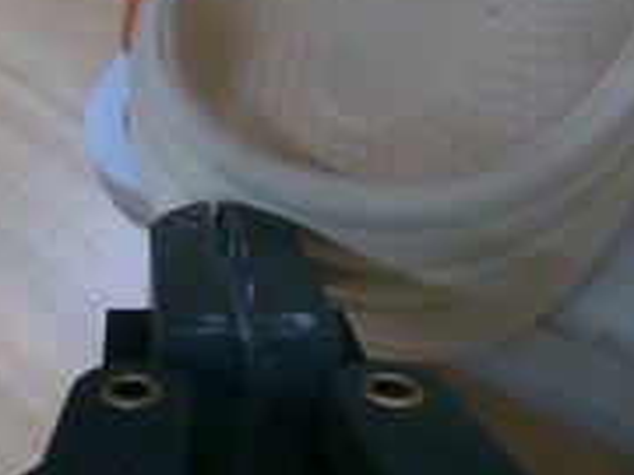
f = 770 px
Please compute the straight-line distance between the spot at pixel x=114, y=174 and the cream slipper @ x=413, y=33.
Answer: 0.069 meters.
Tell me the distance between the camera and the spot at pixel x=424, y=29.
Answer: 0.131 meters.
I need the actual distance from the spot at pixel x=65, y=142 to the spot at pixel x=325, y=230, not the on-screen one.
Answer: 0.106 meters.
